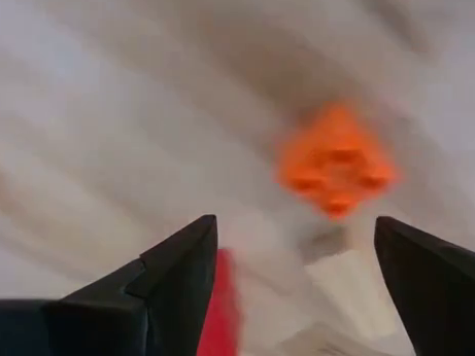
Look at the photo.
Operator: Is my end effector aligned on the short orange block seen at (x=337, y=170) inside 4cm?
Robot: Yes
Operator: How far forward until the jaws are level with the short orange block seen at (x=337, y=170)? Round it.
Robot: Close to 2cm.
